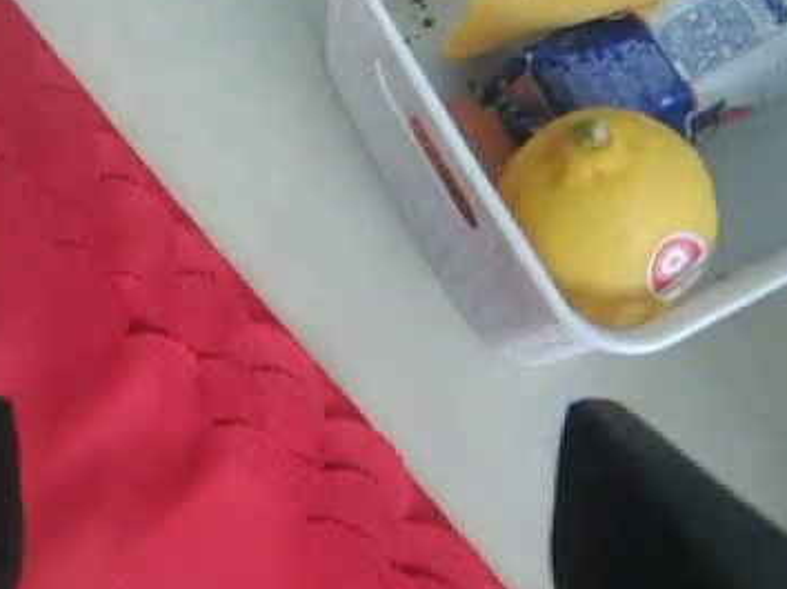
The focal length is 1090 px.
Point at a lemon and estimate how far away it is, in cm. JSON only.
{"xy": [608, 190], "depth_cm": 25.1}
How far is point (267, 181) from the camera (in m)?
0.347
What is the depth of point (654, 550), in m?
0.093
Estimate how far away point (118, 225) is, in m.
0.323
